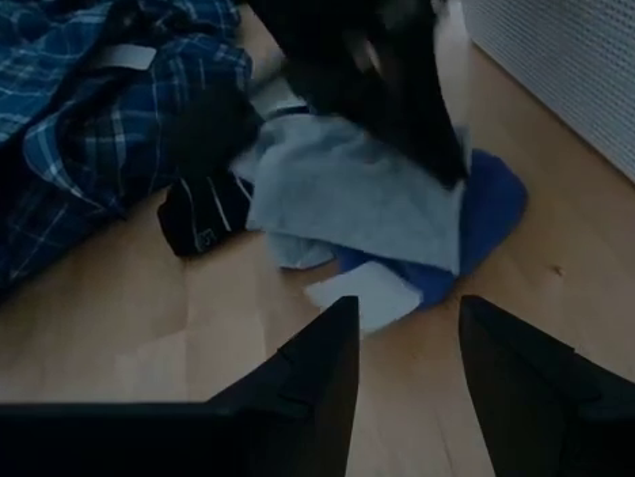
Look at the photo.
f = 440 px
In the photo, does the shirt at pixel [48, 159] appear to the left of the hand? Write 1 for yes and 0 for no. 1
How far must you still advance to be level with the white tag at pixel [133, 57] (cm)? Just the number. 23.8
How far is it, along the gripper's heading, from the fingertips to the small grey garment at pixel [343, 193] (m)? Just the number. 0.119
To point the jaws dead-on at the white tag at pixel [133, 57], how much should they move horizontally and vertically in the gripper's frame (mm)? 175 to the left, 67 up
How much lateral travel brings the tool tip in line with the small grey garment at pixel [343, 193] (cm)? 2.2 to the left
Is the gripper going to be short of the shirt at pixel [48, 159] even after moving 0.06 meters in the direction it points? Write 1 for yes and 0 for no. 1
